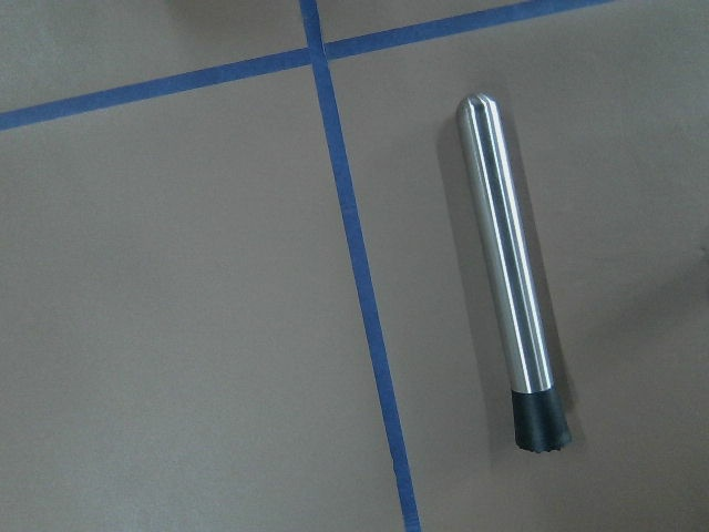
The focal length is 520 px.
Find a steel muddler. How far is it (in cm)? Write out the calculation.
Pixel: (506, 267)
Endpoints: (469, 97), (546, 451)
Size in pixels = sqrt((546 - 469)^2 + (451 - 97)^2) = 362 px
Real size ≈ 20.8 cm
Distance from the camera = focal length * real size / size in pixels = 520 * 20.8 / 362 = 29.9 cm
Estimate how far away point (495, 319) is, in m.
0.31
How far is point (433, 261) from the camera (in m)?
0.31
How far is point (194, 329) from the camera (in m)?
0.32
